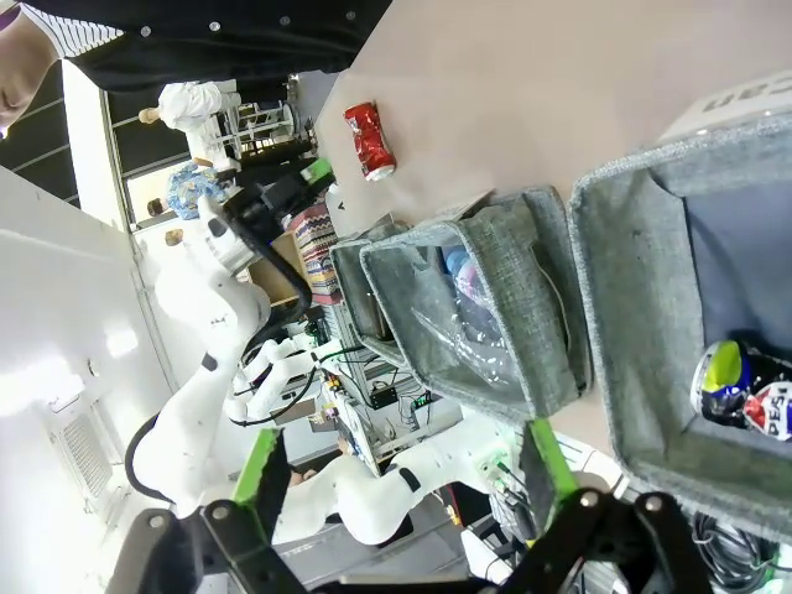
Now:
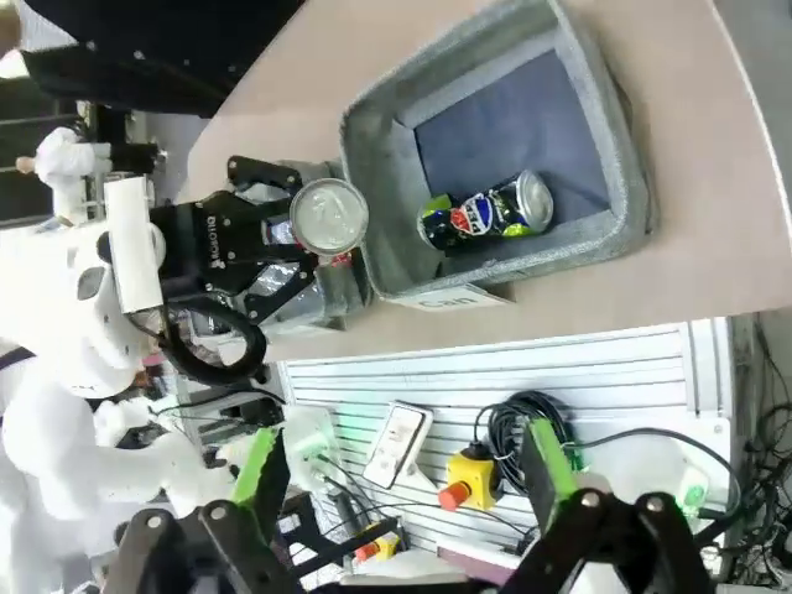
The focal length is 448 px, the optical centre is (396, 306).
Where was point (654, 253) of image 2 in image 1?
out of view
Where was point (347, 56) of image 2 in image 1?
[540, 29]
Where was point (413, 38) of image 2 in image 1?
[672, 27]
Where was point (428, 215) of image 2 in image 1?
[711, 391]
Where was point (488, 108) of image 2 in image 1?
out of view
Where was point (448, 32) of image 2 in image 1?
out of view
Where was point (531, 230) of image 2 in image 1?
out of view
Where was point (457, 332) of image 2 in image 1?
hidden
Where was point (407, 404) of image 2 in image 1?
hidden
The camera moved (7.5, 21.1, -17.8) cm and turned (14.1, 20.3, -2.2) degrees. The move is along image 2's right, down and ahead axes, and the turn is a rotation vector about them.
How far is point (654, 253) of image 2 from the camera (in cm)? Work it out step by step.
Same point in image 1: out of view, so can't triangulate
Estimated depth ≈ 33.7 cm
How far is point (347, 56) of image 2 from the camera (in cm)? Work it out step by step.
Same point in image 1: (540, 29)
Lens distortion: too large to triangulate
Estimated depth ≈ 57.1 cm
